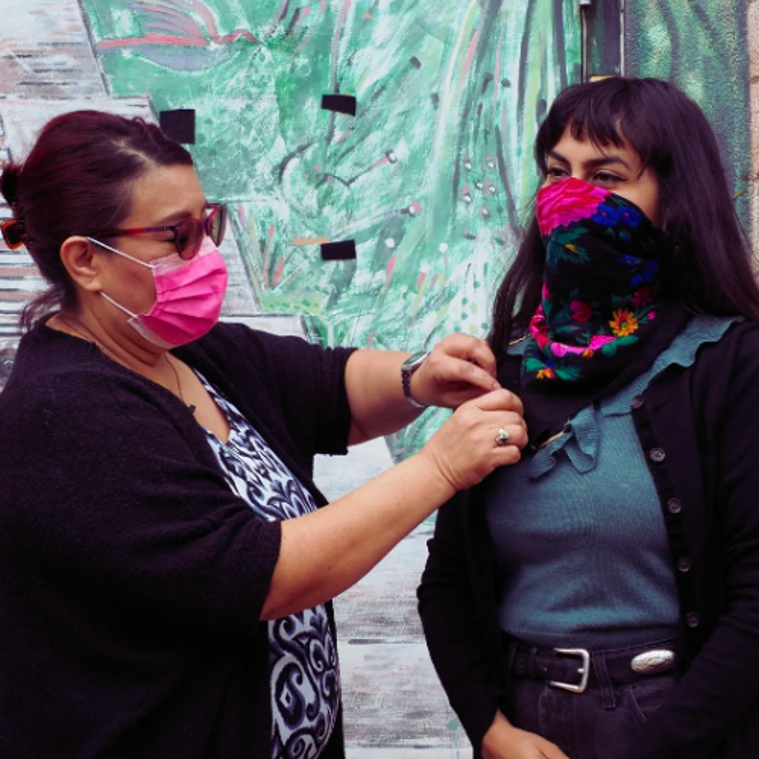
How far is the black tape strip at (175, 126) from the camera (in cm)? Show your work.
Edge pixels: (159, 125), (195, 125)
Physical size ≈ 12.7 cm
Apparent size = 195 - 159 = 36 px
Focal length ≈ 1040 px
Distance from the camera = focal length * physical size / apparent size = 1040 * 12.7 / 36 = 366.9 cm
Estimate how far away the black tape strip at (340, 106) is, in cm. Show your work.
Edge pixels: (321, 99), (356, 106)
Physical size ≈ 12.5 cm
Apparent size = sqrt((356 - 321)^2 + (106 - 99)^2) = 36 px
Distance from the camera = focal length * physical size / apparent size = 1040 * 12.5 / 36 = 361.1 cm
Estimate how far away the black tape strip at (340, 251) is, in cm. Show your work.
Edge pixels: (320, 253), (355, 249)
Physical size ≈ 12.6 cm
Apparent size = sqrt((355 - 320)^2 + (253 - 249)^2) = 35 px
Distance from the camera = focal length * physical size / apparent size = 1040 * 12.6 / 35 = 374.4 cm
